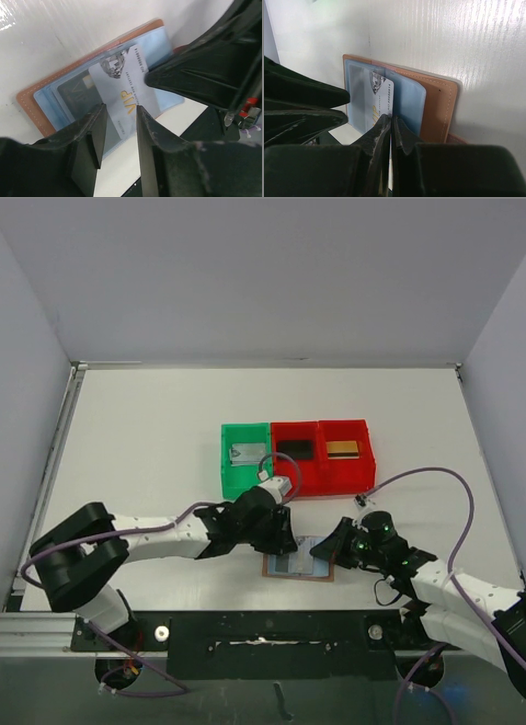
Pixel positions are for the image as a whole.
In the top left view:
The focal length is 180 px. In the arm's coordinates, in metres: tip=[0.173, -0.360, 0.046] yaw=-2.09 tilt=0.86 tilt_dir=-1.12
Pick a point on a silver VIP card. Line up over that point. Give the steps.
Silver VIP card: pixel (124, 85)
Spot straight below the gripper: (106, 96)
Error right in the picture ≈ 0.020 m
Error up in the picture ≈ 0.008 m
Picture right, in the arm's axes = (cos(yaw), sin(yaw)) = (cos(-2.09), sin(-2.09)) = (-0.496, -0.868)
Picture up, in the arm's axes = (-sin(yaw), cos(yaw)) = (0.868, -0.496)
Move = error right × picture right + error up × picture up = 0.020 × (-0.496, -0.868) + 0.008 × (0.868, -0.496) = (-0.003, -0.021) m
New position = tip + move = (0.173, -0.360) + (-0.003, -0.021) = (0.170, -0.381) m
Length of the move = √((-0.003)² + (-0.021)²) = 0.021 m
Lined up to begin with (within 0.02 m)? 0.021 ≥ 0.02, so no
